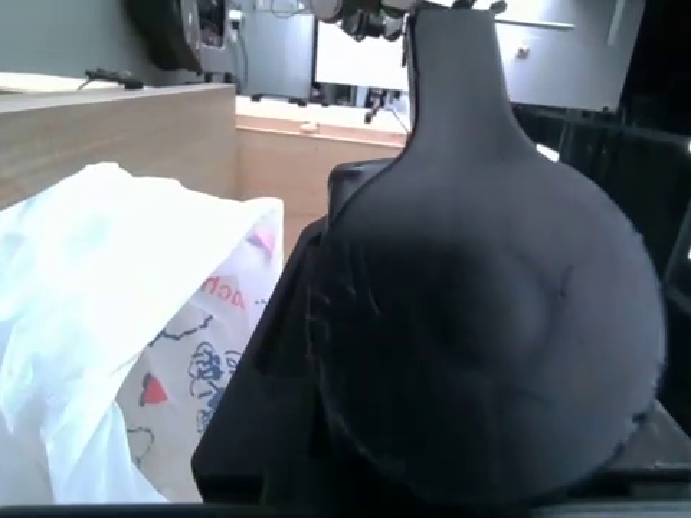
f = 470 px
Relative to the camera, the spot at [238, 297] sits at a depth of 32.7 cm.
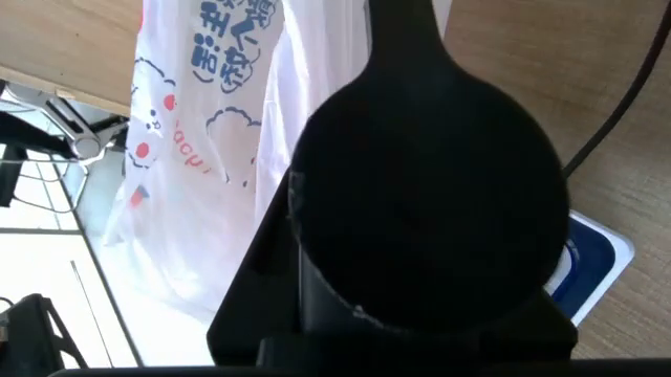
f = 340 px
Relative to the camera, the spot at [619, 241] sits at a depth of 14.7 cm.
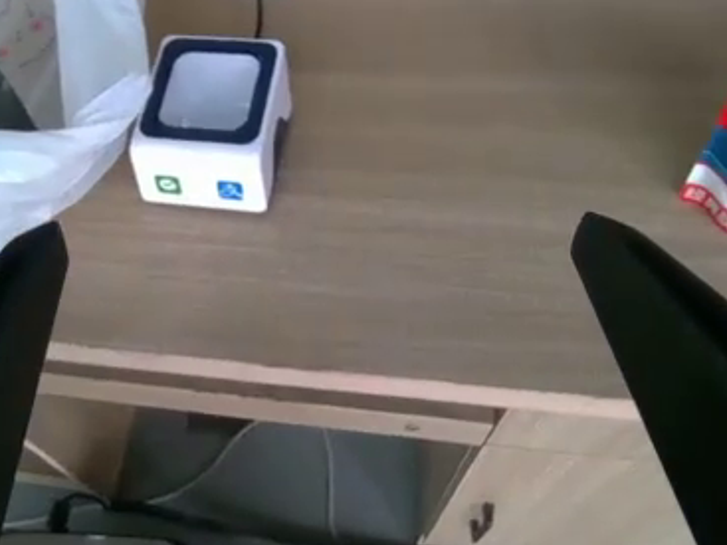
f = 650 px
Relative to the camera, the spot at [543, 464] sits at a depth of 57.2 cm.
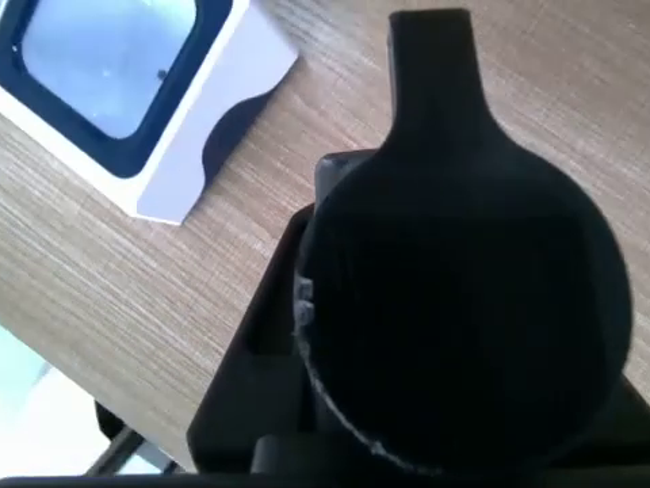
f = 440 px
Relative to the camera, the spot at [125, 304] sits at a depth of 24.8 cm.
